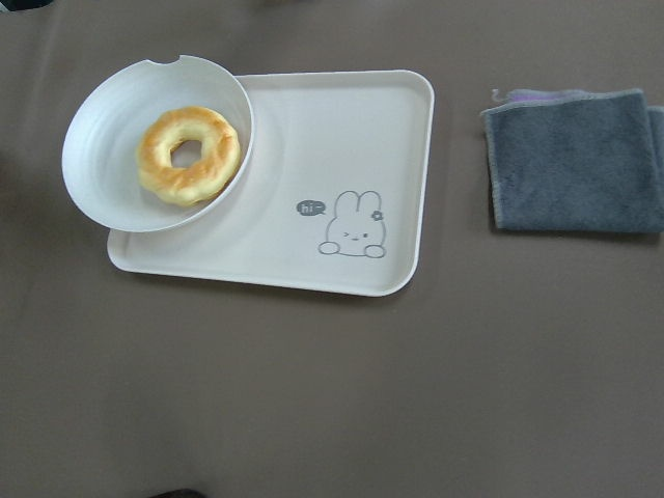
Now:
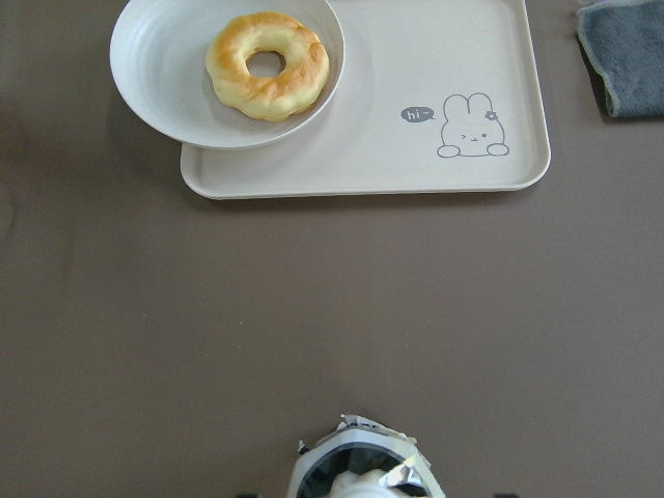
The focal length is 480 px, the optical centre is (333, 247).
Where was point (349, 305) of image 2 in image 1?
[211, 383]
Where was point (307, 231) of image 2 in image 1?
[195, 309]
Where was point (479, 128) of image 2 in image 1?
[363, 227]
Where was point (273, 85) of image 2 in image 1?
[180, 177]
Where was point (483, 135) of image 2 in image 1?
[365, 235]
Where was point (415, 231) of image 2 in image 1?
[282, 323]
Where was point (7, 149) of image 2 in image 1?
[5, 209]
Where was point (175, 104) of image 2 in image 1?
[115, 184]
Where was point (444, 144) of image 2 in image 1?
[327, 240]
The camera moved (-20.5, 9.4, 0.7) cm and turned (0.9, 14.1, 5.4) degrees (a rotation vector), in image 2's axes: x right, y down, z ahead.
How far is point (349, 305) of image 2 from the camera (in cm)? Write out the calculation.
Same point in image 1: (211, 383)
Lens distortion: small
With the camera's turn undone = (211, 383) rotated by (-0.9, -14.1, -5.4) degrees = (89, 423)
Shift in x = 89 - 349 = -260 px
Pixels from centre = 89 - 333 = -244 px
Depth = (focal length * move right - pixels from centre * move ahead) / shift = (480 * (-20.5) - (-244) * 0.7) / (-260) = (-9840 - (-170.8)) / (-260) = -9669.2 / (-260) = 37.2 cm
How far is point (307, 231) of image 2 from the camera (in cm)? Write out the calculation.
Same point in image 1: (195, 309)
Lens distortion: small
With the camera's turn undone = (195, 309) rotated by (-0.9, -14.1, -5.4) degrees = (62, 344)
Shift in x = 62 - 307 = -245 px
Pixels from centre = 62 - 333 = -271 px
Depth = (focal length * move right - pixels from centre * move ahead) / shift = (480 * (-20.5) - (-271) * 0.7) / (-245) = (-9840 - (-189.7)) / (-245) = -9650.3 / (-245) = 39.4 cm
